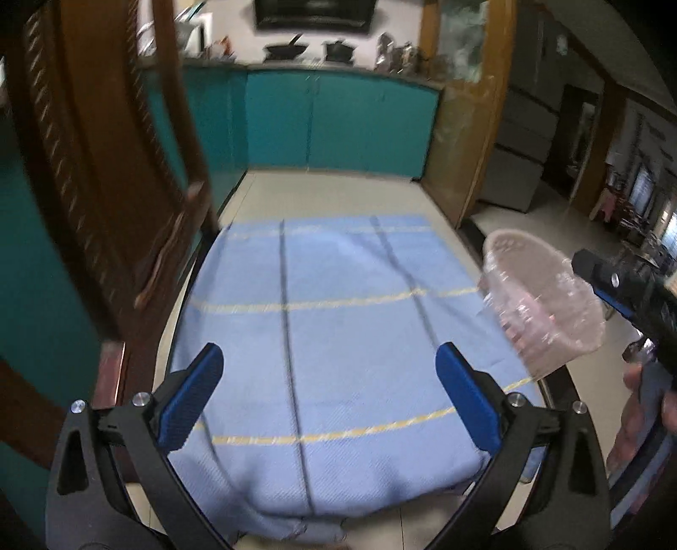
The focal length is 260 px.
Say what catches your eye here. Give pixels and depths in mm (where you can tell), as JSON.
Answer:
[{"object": "blue cloth", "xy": [330, 321], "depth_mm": 320}, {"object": "basket", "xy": [541, 305]}]

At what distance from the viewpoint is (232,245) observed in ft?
1.36

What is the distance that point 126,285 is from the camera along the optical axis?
0.15 meters

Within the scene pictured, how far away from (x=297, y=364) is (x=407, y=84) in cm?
182.1

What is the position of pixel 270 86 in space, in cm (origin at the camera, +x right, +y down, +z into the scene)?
(-37.7, -121.2, 133.3)

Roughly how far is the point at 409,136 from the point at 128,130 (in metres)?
1.85

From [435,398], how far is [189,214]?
0.36 m

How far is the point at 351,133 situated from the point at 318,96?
34.8 centimetres

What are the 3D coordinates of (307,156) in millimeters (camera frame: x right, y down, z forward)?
(-152, -828, 1714)

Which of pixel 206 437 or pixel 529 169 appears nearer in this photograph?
pixel 206 437

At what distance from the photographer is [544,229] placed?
1.67 meters

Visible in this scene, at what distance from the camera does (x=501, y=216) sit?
167.8 centimetres

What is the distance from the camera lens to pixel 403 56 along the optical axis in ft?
4.58

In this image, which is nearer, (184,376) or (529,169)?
(184,376)

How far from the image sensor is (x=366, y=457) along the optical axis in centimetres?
19.7

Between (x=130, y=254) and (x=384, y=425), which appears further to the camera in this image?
(x=384, y=425)

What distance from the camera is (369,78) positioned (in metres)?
1.33

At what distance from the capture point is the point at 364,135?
1.61m
